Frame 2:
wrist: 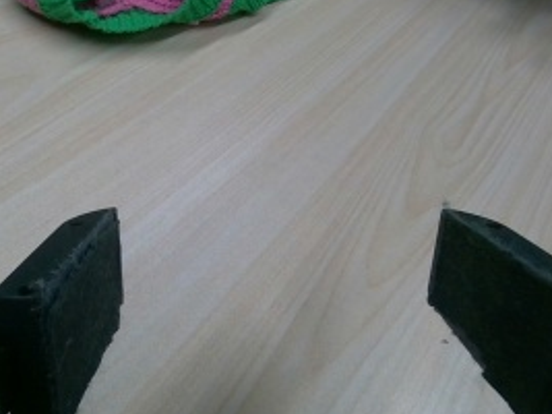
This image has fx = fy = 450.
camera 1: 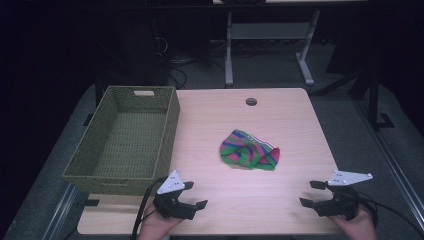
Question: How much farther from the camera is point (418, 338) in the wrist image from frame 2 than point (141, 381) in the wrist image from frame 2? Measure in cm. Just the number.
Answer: 3.1

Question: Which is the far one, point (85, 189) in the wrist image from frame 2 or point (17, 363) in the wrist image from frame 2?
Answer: point (85, 189) in the wrist image from frame 2

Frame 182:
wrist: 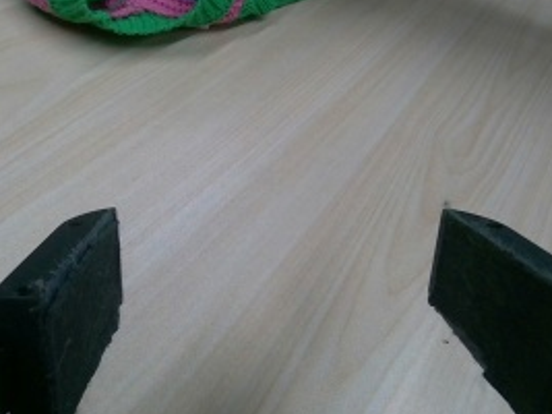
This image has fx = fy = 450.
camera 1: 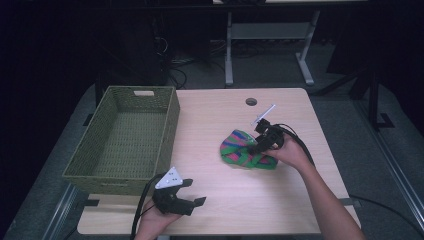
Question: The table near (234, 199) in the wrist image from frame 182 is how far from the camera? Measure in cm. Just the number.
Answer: 17.7

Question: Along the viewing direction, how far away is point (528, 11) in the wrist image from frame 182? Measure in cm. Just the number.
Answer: 35.7

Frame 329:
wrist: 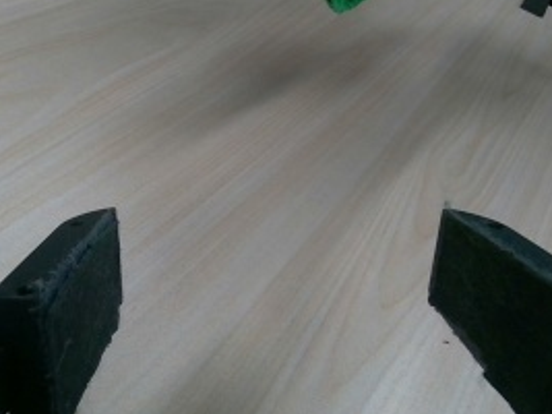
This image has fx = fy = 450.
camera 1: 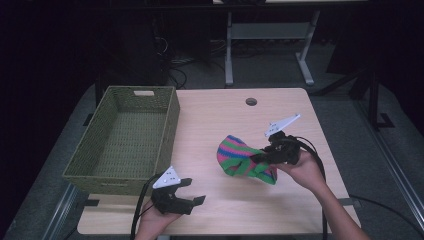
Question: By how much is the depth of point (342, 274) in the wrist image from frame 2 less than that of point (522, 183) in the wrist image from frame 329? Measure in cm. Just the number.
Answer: 7.9

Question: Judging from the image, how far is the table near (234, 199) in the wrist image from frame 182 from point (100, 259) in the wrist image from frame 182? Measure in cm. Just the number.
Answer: 9.8

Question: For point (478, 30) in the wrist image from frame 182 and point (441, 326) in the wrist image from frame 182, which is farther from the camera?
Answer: point (478, 30) in the wrist image from frame 182

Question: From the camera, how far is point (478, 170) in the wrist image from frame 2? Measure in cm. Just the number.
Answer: 22.2

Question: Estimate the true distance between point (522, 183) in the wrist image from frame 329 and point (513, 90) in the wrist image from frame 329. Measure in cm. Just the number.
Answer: 9.5

